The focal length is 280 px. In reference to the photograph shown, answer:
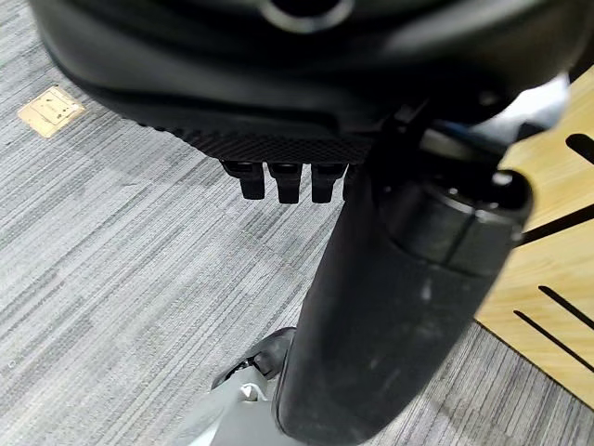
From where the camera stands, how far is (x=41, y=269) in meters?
0.57

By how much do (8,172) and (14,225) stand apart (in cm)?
14.1

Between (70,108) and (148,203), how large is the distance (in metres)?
0.35

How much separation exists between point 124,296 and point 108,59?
0.66 m

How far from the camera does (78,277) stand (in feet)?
1.89

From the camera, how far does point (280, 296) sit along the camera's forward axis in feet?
2.03

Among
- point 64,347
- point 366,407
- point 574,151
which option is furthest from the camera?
point 64,347

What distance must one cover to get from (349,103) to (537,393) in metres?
0.87

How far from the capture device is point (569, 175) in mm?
269

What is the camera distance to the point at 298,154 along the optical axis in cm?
8.5

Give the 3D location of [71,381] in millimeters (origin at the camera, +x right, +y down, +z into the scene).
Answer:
(-447, 269, 516)

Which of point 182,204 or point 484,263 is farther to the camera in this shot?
point 182,204

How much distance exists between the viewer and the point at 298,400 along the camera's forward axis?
3.14 inches

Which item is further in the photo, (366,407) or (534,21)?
(366,407)

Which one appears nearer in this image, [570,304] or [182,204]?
[570,304]

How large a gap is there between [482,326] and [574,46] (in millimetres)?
764

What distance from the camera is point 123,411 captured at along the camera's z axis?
0.51m

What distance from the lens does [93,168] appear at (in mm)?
664

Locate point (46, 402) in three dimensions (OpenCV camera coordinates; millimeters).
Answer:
(-482, 302, 500)

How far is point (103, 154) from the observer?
67.9 centimetres

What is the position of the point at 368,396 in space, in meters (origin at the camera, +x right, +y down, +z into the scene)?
(0.013, 0.038, 0.066)

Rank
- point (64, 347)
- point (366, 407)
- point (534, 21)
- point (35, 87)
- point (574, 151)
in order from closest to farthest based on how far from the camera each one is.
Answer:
1. point (534, 21)
2. point (366, 407)
3. point (574, 151)
4. point (64, 347)
5. point (35, 87)

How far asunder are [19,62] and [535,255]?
1.25m
